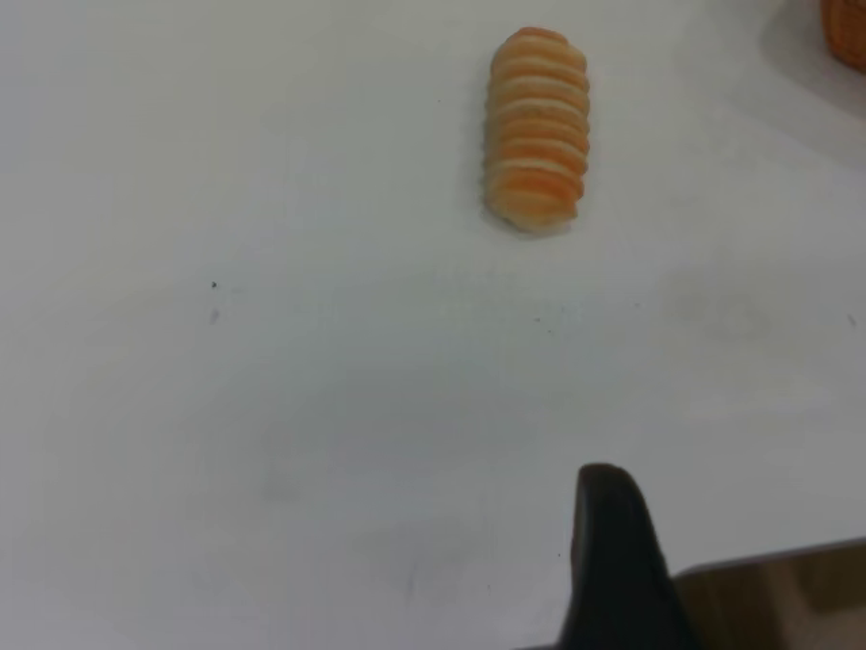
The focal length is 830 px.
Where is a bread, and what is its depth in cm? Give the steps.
Pixel: (536, 145)
Endpoints: (486, 127), (587, 131)
Span in the image = sqrt((587 - 486)^2 + (131 - 127)^2) = 101 px
True span: about 6.3 cm
Distance from the camera = focal length * true span / span in the image = 830 * 6.3 / 101 = 51.8 cm
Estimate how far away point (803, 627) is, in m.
0.404
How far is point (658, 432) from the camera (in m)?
0.454
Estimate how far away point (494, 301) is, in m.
0.492
